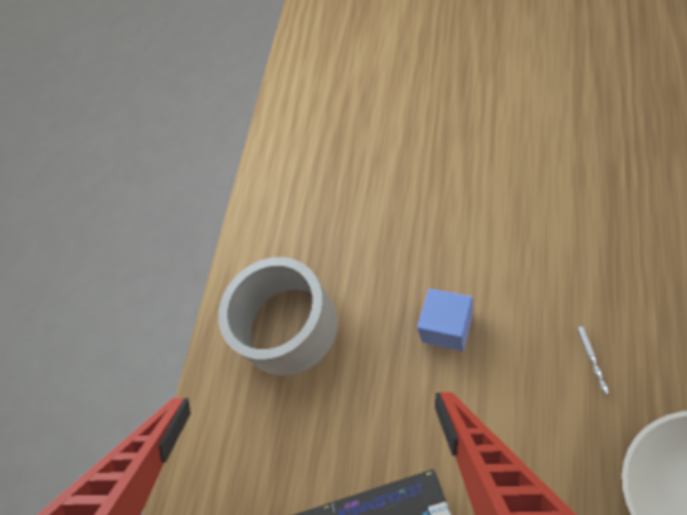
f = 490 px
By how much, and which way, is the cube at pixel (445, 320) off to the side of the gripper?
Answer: Right: 0.093 meters.
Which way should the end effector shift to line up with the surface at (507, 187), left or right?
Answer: Right.
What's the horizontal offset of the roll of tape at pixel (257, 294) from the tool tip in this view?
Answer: Left: 0.062 meters.
